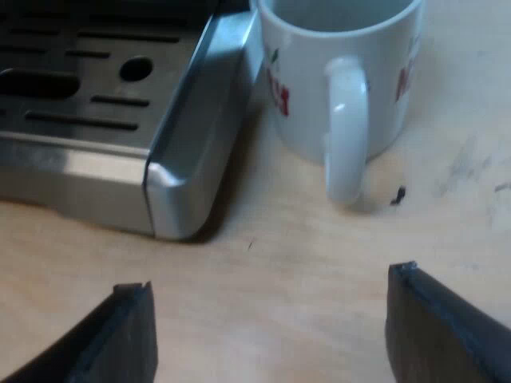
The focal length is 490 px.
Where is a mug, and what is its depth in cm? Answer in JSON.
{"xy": [344, 73], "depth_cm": 21.7}
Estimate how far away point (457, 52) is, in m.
0.33
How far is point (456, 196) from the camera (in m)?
0.27
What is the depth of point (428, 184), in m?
0.28
